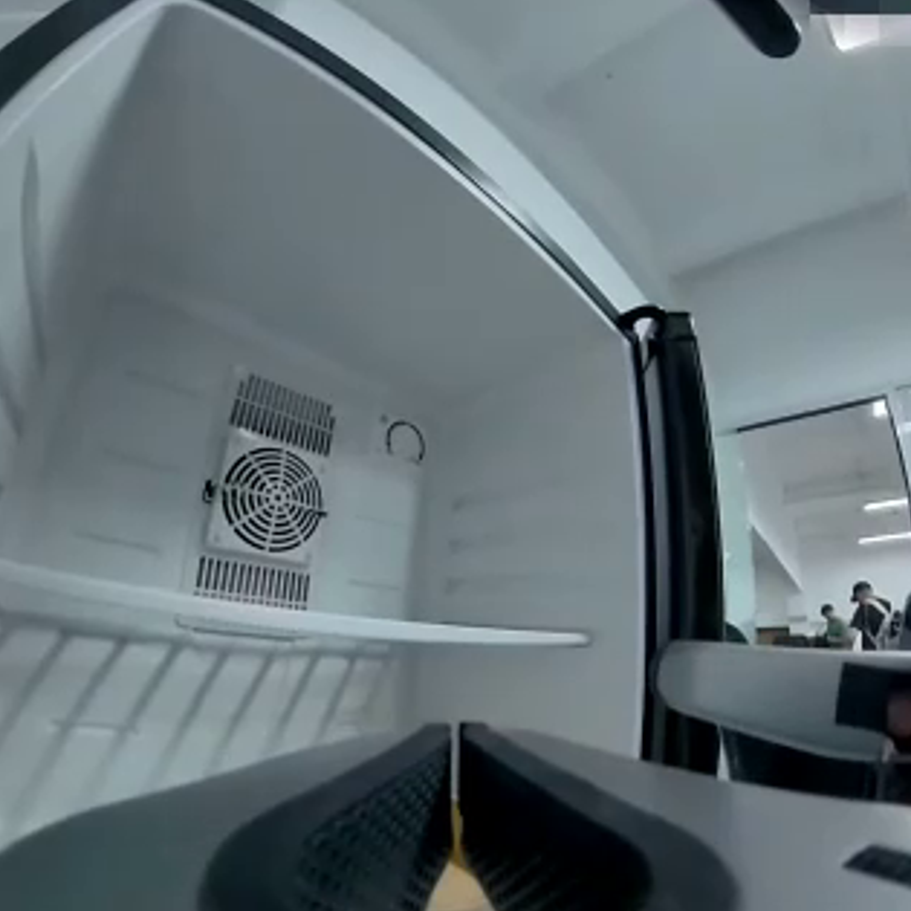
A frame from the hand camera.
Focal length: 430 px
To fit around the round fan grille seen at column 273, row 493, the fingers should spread 8.4cm.
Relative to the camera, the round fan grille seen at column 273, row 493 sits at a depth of 32.6cm.
